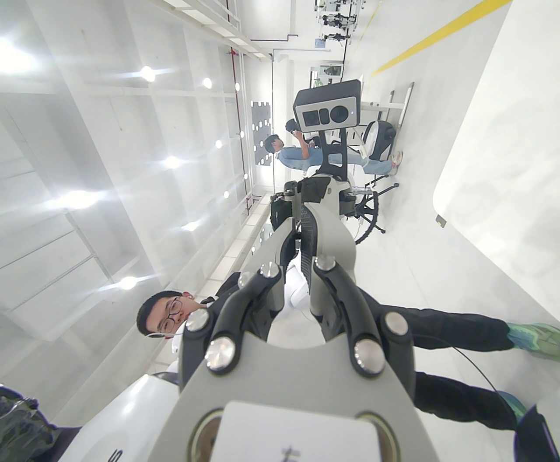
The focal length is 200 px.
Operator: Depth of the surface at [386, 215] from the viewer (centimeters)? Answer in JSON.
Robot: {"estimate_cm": 263.3}
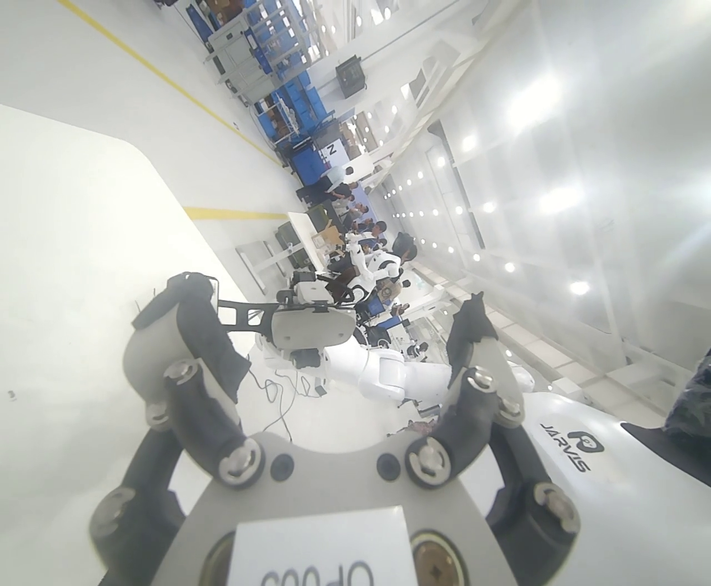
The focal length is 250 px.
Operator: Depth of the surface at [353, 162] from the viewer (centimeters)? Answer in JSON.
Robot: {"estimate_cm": 651.0}
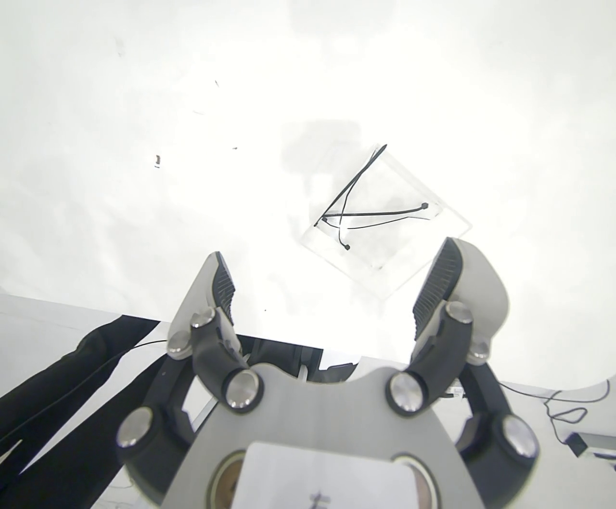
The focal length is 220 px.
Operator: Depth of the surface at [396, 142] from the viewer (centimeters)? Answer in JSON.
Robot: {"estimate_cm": 17.2}
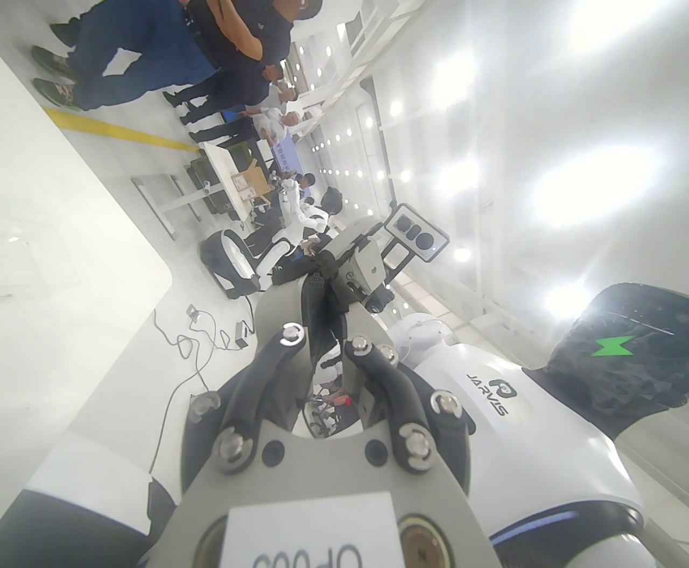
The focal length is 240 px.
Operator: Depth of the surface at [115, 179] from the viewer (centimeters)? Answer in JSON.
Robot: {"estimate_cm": 162.9}
